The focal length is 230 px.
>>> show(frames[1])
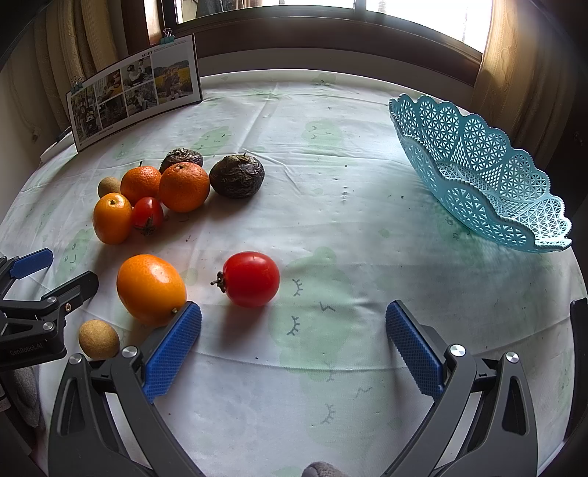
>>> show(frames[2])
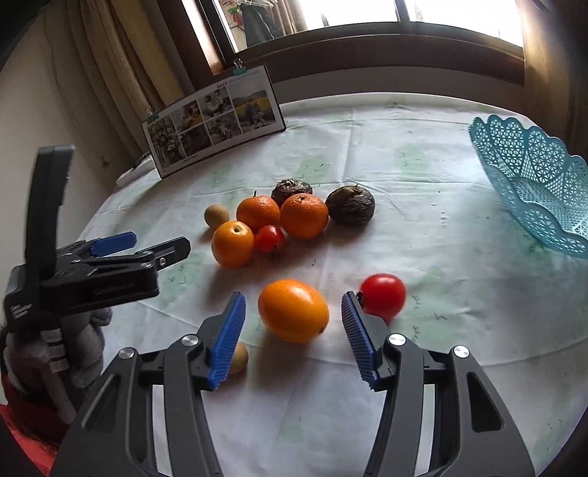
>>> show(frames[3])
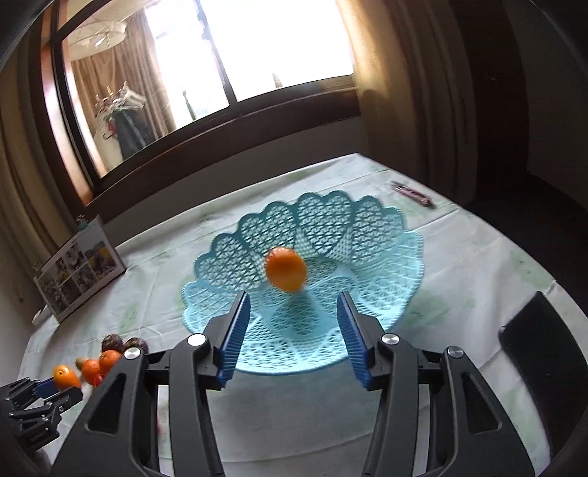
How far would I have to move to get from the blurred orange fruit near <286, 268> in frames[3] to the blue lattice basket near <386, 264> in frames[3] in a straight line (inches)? 3.7 in.
